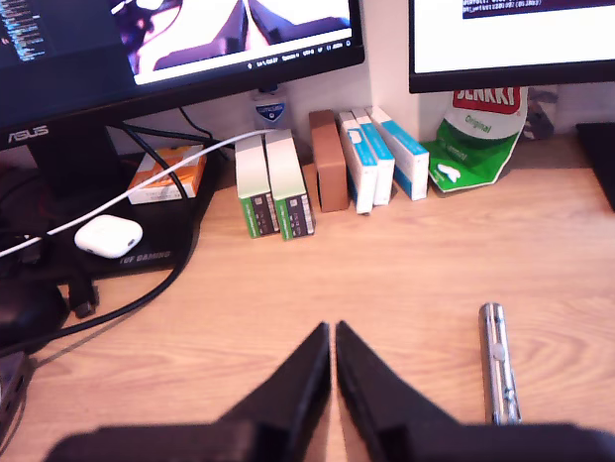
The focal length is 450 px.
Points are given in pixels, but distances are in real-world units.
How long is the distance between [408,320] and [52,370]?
274 mm

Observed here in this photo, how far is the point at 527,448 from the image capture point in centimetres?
5.2

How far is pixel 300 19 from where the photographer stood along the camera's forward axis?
44.0 cm

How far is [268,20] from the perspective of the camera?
1.415 ft

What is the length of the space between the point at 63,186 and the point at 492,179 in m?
0.478

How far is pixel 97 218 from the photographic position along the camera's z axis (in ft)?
1.504

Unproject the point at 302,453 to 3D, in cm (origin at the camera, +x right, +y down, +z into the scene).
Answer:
(-0.1, 4.2, 8.5)

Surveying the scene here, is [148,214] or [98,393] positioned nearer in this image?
[98,393]

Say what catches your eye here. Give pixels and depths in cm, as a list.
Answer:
- pointer [498, 366]: 27.0 cm
- green packet [473, 154]: 49.5 cm

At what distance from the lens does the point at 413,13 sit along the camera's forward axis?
1.272 feet

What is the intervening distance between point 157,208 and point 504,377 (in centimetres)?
38.2

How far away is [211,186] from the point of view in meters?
0.545

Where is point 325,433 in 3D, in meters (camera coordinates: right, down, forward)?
(0.005, 0.052, 0.114)

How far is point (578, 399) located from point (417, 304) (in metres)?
0.121

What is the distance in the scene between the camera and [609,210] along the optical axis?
0.403 metres

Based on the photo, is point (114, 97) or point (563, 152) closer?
point (114, 97)

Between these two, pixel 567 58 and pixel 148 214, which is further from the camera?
pixel 148 214

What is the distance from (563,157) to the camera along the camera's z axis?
0.492 meters
